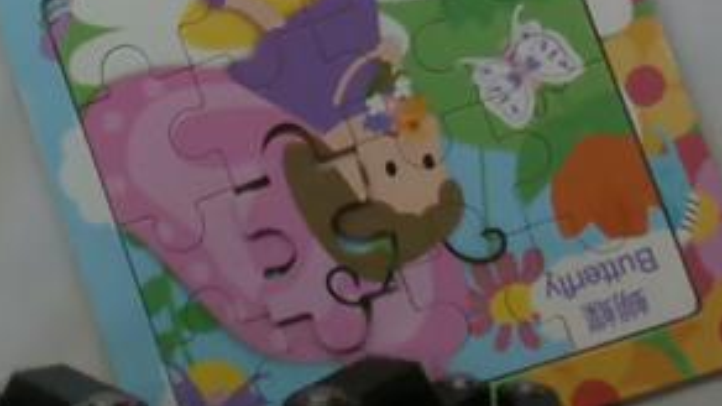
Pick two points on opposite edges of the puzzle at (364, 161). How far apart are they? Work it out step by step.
Actual size ≈ 14.6 cm
Endpoints: (86, 269), (663, 47)
Size in pixels = √((663 - 86)² + (269 - 47)²) = 618 px
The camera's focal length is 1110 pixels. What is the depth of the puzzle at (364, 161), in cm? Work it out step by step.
Depth = focal length × actual size / size in pixels = 1110 × 14.6 / 618 = 26.2 cm
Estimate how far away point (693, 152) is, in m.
0.255
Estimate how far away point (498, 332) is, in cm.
25.9
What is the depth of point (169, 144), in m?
0.270
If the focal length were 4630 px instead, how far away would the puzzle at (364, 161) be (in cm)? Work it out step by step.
Depth = focal length × actual size / size in pixels = 4630 × 14.6 / 618 = 109.4 cm
